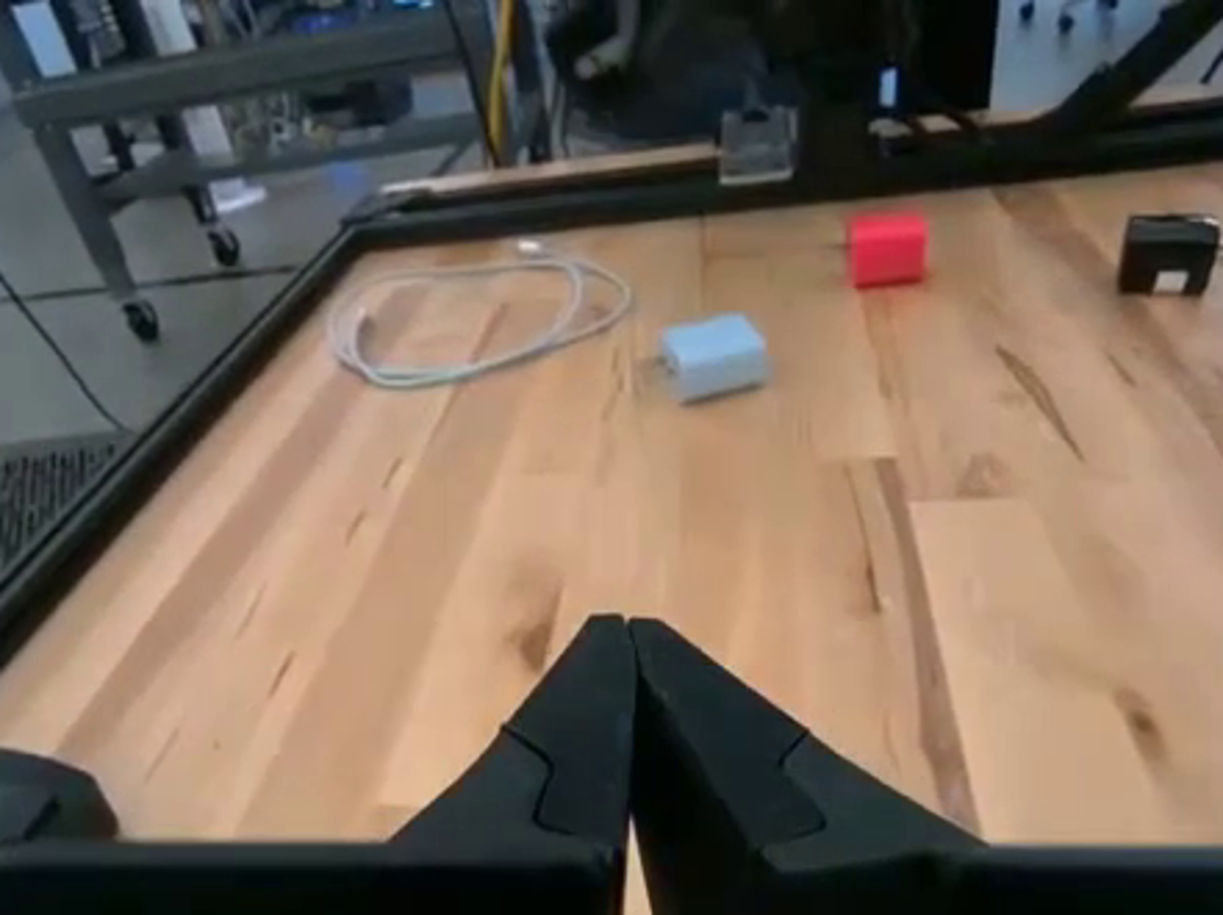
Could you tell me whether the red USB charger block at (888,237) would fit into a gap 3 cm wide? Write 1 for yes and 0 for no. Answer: 0
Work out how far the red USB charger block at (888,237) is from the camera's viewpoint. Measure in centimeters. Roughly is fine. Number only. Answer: 51
